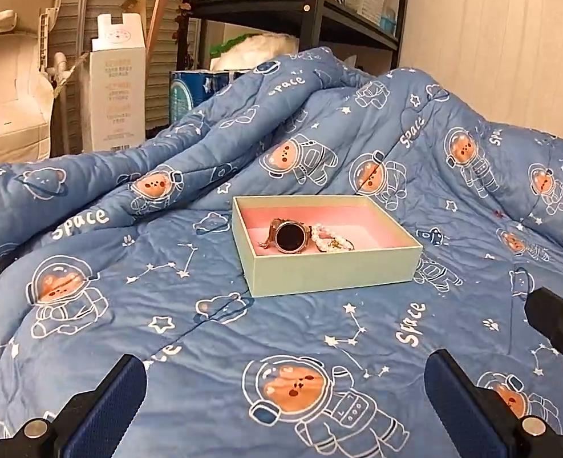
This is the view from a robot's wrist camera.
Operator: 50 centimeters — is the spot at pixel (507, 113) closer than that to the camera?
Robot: No
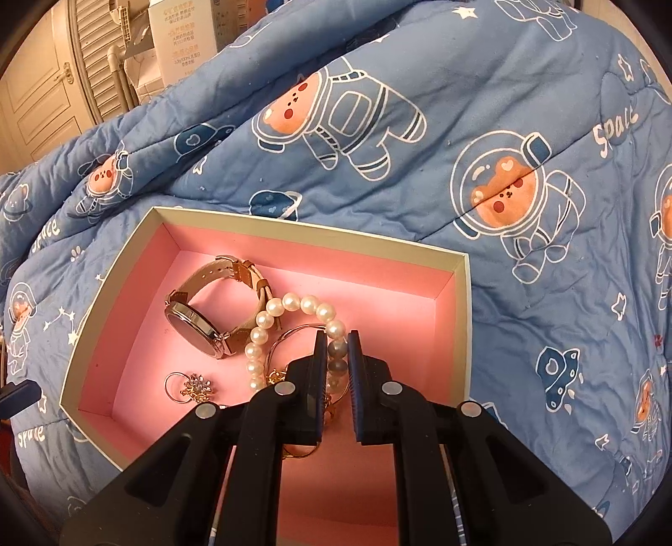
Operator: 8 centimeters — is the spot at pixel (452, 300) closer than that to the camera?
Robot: No
